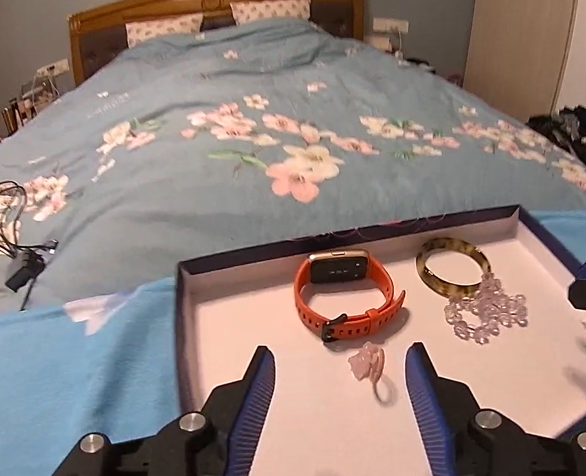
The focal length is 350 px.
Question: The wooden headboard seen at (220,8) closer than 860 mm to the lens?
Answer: no

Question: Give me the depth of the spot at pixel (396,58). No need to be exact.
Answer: Around 1377 mm.

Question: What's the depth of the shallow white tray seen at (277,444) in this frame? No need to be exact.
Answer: Close to 161 mm.

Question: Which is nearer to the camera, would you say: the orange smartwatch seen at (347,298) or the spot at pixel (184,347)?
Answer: The spot at pixel (184,347) is closer.

